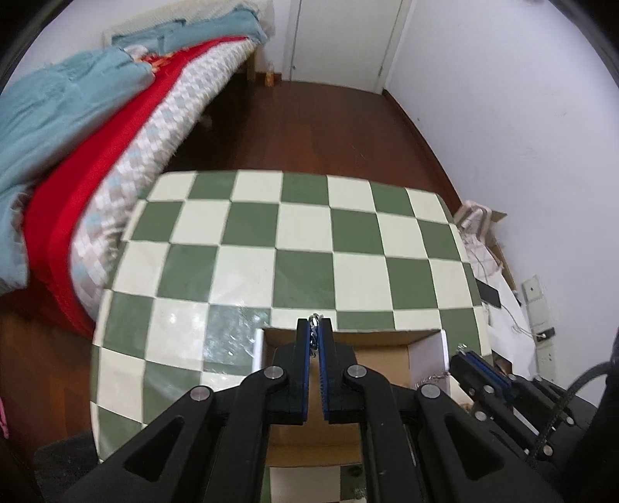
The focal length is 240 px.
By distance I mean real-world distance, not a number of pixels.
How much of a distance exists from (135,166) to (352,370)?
507 mm

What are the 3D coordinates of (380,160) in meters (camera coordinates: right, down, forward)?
(0.383, -0.567, 1.189)

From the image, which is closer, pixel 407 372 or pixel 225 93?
pixel 407 372

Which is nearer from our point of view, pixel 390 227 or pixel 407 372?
pixel 407 372

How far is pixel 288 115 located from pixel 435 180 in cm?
99.5

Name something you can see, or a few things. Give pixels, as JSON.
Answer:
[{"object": "silver chain", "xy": [315, 320]}]

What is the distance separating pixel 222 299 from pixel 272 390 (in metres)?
0.212

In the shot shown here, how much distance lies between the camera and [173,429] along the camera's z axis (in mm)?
49

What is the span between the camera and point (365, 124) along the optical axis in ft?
4.536

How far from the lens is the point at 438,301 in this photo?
0.993ft

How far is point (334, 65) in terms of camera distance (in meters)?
1.534

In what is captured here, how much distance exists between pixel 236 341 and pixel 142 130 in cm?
52.2

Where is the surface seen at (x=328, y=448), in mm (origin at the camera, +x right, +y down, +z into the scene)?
(18, 191, 189)

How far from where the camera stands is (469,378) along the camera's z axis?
12.1 cm

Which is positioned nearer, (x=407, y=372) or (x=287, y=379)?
(x=287, y=379)

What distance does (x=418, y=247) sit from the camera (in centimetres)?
34.3

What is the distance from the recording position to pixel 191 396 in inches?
2.39

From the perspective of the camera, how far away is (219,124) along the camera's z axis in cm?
117.8
